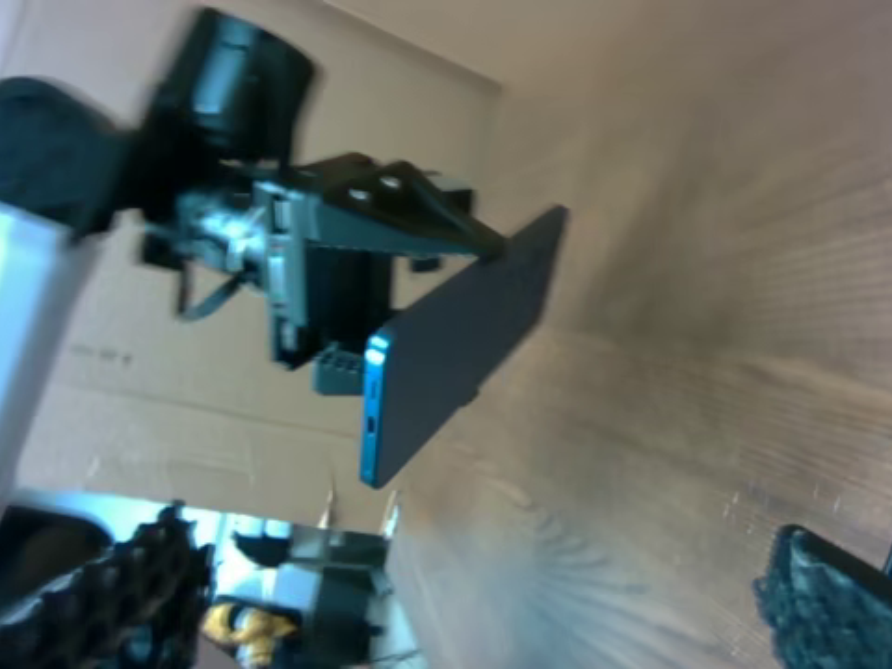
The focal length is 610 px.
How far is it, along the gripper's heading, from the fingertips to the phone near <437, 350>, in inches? 5.3 in from the fingertips.
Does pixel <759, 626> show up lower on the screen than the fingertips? Yes.
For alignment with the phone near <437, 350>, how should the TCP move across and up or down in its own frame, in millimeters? Go 23 mm left and 31 mm down.
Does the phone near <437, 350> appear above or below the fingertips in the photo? In the photo, the phone near <437, 350> is above the fingertips.
